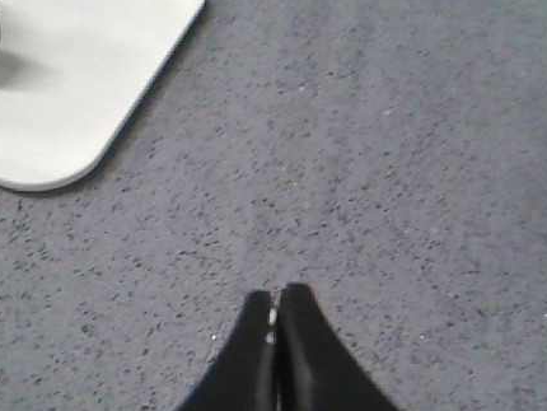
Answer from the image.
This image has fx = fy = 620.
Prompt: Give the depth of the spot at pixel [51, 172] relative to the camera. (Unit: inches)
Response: 13.1

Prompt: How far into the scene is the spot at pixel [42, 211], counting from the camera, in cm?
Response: 31.9

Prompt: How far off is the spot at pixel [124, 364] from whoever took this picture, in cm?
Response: 27.9

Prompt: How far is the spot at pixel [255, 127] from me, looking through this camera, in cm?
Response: 38.0

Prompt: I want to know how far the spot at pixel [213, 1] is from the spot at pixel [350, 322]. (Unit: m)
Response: 0.264

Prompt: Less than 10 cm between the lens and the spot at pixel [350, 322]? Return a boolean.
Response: false

